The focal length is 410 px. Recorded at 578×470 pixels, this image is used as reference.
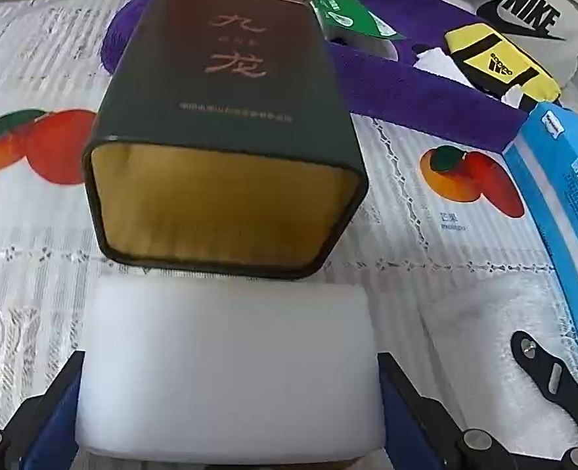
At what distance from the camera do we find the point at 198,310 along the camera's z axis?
97mm

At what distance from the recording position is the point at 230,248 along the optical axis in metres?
0.14

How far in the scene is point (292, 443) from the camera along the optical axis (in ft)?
0.28

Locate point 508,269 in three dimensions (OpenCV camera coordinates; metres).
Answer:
(0.120, 0.017, 0.195)

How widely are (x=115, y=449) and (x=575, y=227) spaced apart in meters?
0.24

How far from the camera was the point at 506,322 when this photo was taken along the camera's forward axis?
6.82 inches

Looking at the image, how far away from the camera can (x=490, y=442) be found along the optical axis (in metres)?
0.07

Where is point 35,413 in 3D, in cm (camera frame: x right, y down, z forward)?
(-5.7, 4.1, 7.2)

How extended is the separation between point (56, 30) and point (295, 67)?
0.672 ft

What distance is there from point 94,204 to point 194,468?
8.6 centimetres

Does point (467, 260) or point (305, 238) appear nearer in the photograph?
point (305, 238)

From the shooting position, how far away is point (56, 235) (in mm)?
138

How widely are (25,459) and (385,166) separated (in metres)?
0.20

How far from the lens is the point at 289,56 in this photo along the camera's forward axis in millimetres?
132

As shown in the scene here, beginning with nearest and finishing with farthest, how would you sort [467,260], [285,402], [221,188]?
1. [285,402]
2. [221,188]
3. [467,260]

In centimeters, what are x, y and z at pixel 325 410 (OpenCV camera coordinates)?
(1.0, 4.2, 9.0)

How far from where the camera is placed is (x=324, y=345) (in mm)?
99

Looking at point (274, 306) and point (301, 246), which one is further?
point (301, 246)

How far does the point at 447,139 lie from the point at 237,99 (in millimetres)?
184

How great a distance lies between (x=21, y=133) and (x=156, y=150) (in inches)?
4.70

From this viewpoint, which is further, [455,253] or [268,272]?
[455,253]

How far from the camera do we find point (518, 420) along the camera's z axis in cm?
14.3

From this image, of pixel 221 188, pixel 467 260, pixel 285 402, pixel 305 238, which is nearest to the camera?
pixel 285 402
